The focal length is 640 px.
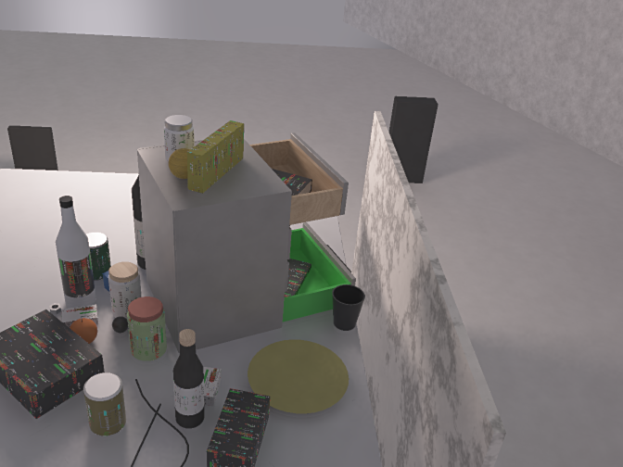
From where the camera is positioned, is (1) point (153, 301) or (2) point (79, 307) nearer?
(1) point (153, 301)

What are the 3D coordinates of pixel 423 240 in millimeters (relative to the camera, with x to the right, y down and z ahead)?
(257, 16, 1483)

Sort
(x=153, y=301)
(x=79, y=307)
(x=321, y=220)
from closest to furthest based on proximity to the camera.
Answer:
(x=153, y=301)
(x=79, y=307)
(x=321, y=220)

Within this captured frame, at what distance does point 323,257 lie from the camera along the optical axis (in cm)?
173.6

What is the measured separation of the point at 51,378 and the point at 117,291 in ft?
0.896

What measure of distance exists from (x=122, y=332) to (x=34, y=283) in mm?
326

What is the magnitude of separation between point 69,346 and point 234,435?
0.435 m

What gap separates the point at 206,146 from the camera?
132.4 cm

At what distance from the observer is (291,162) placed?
1.664 meters

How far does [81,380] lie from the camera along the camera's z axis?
134.2 cm

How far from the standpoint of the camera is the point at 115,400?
4.018ft

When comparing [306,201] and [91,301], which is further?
[91,301]

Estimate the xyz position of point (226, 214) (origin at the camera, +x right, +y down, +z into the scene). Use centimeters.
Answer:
(-17.8, -4.0, 133.0)

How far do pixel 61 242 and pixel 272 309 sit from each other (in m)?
0.523

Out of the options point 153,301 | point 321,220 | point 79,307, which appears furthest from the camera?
point 321,220

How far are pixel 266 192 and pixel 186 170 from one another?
17.6cm

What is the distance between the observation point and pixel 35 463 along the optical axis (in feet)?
3.928

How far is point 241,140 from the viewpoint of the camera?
4.762 feet

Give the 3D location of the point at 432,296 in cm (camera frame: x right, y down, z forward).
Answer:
(26.0, 13.7, 138.7)

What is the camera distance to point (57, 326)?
4.669ft

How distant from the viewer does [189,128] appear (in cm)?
140.1

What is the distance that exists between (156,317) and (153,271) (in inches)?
8.63
